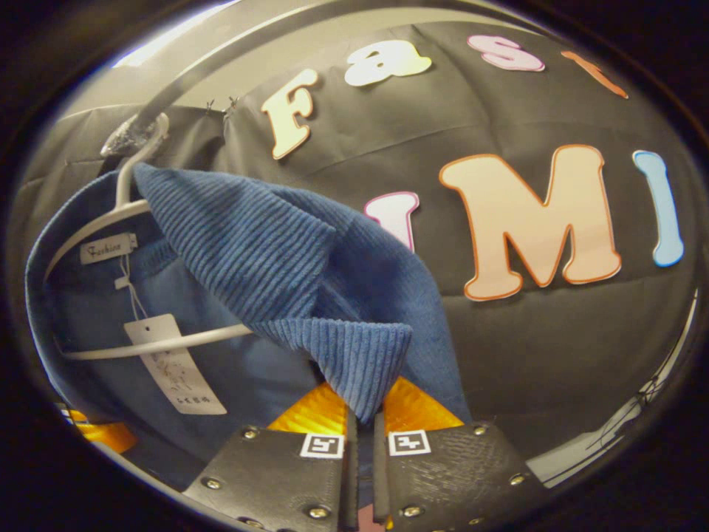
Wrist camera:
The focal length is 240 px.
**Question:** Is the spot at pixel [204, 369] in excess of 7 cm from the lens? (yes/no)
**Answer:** yes

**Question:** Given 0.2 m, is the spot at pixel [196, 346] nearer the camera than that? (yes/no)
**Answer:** yes

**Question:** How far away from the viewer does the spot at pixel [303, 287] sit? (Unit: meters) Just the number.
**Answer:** 0.106

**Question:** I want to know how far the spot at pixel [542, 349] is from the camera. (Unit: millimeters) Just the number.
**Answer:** 332

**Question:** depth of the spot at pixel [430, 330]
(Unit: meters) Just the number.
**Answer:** 0.141

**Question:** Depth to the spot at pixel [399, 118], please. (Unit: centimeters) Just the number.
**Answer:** 41.5

